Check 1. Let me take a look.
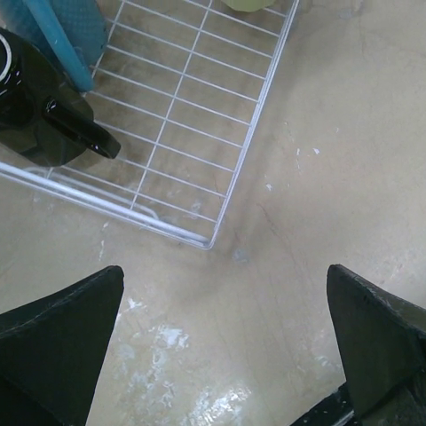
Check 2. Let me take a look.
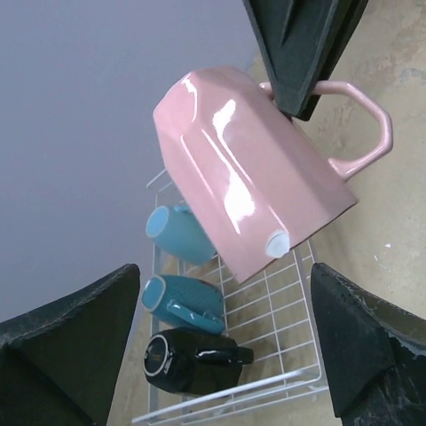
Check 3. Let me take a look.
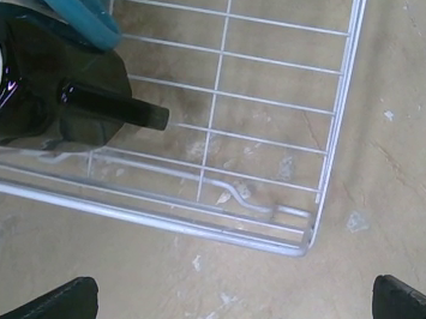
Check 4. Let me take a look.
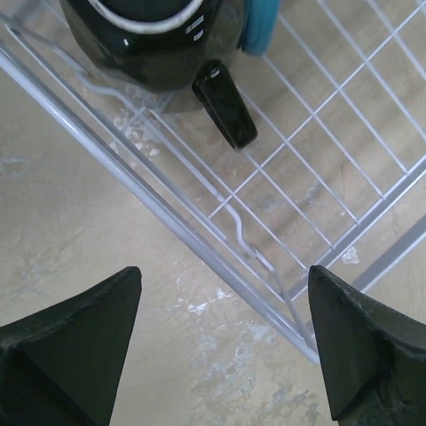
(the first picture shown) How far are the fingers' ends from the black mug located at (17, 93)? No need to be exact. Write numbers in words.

twenty centimetres

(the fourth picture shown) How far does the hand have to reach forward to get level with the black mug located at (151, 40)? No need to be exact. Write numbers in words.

five centimetres

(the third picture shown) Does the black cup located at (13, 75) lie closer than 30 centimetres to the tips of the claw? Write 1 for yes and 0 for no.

1

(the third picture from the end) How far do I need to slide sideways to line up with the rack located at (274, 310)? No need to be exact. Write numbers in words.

six centimetres right

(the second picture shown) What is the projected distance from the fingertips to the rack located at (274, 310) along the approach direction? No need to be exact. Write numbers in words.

sixteen centimetres

